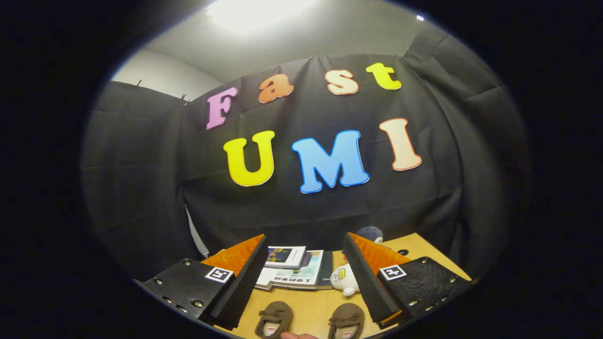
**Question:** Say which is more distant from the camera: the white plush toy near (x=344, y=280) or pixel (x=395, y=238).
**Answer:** Pixel (x=395, y=238) is more distant.

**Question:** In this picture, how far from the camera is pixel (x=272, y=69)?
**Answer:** Approximately 0.818 m.

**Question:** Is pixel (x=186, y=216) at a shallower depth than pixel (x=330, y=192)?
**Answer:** no

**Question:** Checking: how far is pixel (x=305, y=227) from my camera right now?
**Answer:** Roughly 0.756 m.

